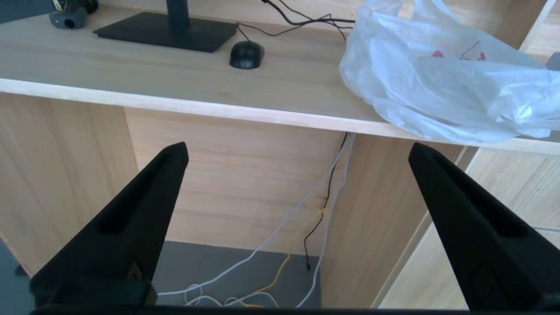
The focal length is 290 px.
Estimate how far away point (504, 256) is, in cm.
7.5
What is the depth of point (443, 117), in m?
0.279
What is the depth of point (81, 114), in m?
0.736
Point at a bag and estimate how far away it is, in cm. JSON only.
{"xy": [446, 70], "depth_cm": 26.2}
